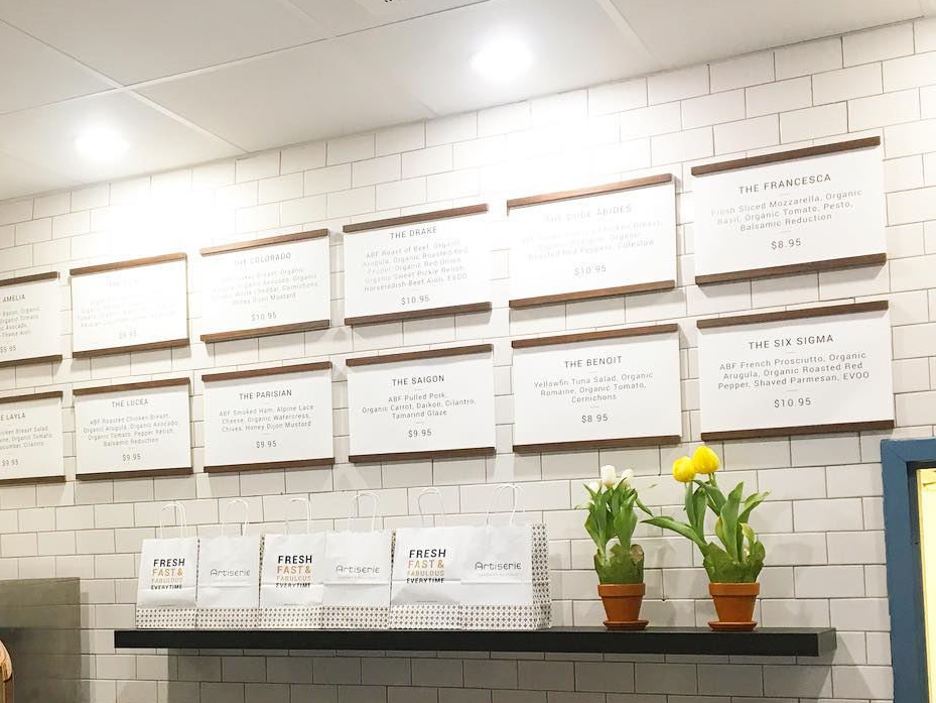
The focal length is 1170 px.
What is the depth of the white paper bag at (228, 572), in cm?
332.6
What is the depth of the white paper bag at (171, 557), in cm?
340.2
